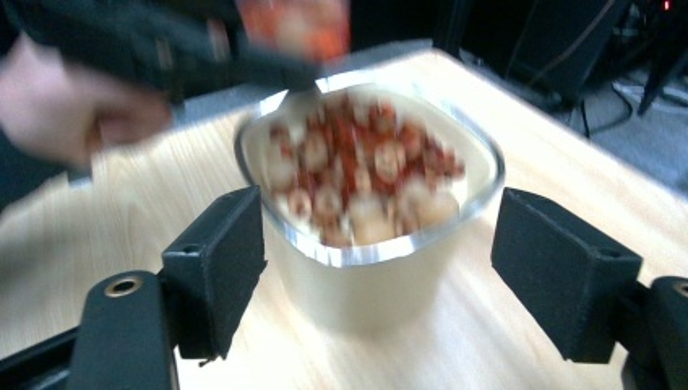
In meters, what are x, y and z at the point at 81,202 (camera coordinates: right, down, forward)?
(-0.265, 0.008, 0.354)

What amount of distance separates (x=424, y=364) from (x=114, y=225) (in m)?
0.304

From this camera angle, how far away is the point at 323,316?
254 mm

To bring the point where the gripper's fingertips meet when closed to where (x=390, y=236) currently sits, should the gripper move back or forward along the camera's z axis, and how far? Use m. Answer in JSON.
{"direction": "forward", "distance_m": 0.075}

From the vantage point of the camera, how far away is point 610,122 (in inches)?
56.53

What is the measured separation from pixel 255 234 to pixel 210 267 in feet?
0.078

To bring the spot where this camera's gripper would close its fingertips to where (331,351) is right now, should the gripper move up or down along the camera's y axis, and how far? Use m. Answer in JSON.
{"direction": "down", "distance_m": 0.109}

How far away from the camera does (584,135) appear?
1.382 metres

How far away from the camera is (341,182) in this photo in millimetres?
204

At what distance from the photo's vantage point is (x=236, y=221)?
0.077 meters

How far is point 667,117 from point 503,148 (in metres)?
1.585

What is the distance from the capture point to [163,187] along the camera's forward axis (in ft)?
1.207

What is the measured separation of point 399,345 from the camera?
0.856 feet

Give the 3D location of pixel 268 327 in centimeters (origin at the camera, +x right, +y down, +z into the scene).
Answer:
(-5.7, 10.2, 27.0)

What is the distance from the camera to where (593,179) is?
0.376 meters

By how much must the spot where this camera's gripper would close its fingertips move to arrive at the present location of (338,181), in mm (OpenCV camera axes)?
(-12, -14, 93)

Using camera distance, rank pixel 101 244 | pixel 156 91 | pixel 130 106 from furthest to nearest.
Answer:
1. pixel 101 244
2. pixel 130 106
3. pixel 156 91

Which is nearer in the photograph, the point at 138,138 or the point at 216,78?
the point at 216,78

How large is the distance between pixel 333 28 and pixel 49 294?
313 mm

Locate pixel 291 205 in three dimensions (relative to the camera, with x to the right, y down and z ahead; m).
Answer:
(-0.031, 0.006, 0.208)

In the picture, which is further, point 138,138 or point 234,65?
point 138,138

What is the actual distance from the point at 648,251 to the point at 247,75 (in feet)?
1.212

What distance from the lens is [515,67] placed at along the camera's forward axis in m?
1.452

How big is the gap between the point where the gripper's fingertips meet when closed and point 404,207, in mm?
86

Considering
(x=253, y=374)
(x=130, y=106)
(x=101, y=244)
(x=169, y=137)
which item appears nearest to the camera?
(x=130, y=106)

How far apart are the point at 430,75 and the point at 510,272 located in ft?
1.574
